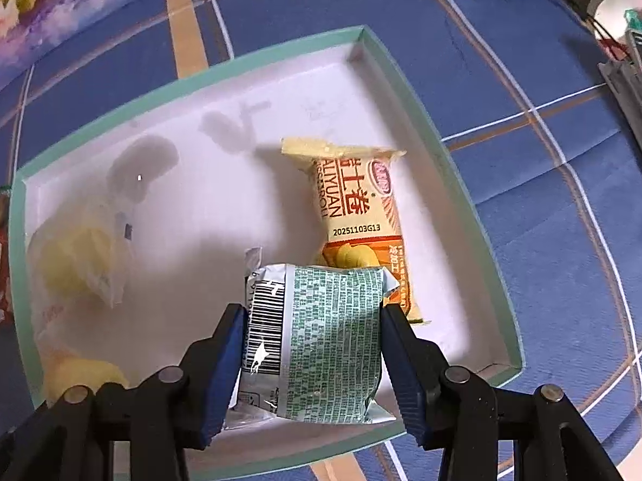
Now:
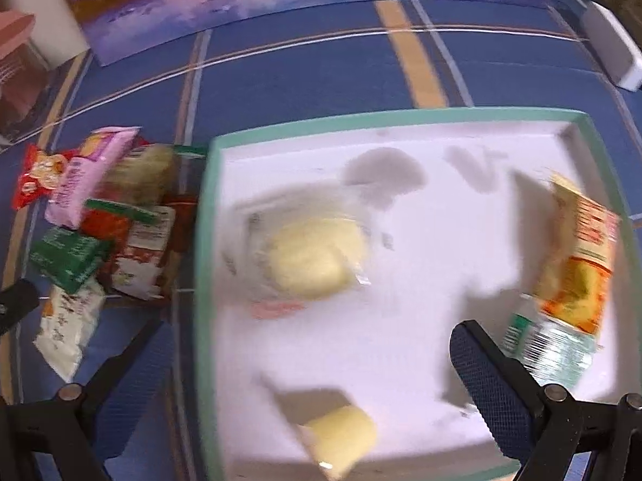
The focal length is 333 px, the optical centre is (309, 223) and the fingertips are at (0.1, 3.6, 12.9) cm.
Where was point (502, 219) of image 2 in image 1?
[257, 177]
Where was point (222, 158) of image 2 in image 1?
[26, 189]
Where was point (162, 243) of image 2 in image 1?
out of view
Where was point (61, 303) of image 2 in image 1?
out of view
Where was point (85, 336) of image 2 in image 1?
out of view
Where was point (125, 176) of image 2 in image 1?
out of view
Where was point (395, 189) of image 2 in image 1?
[151, 176]
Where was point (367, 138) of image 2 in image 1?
[126, 132]
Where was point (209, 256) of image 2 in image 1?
[18, 277]
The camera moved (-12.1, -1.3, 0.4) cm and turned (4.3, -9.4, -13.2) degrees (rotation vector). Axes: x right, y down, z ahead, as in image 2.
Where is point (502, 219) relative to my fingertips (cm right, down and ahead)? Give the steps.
Match in image 1: (257, 177)
Lens distortion: too large to triangulate
Estimated depth ≈ 19.6 cm
Right of the camera ≈ 13.0 cm
Down from the camera ≈ -0.3 cm
From the fingertips = (right, down, depth) - fingertips = (13.0, -0.3, 19.6) - (0.1, 3.6, 12.9) = (12.9, -3.9, 6.7) cm
If I closed now, would that point be between the fingertips? no
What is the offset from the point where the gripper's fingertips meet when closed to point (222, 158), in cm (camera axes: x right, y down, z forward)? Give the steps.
Match in image 1: (26, 189)
Lens distortion: too large to triangulate
Estimated depth ≈ 22.4 cm
Right of the camera ≈ -6.1 cm
Down from the camera ≈ -4.5 cm
From the fingertips = (right, down, depth) - fingertips = (-6.1, -4.5, 22.4) - (0.1, 3.6, 12.9) = (-6.2, -8.1, 9.5) cm
If I closed now, would that point be between the fingertips? no
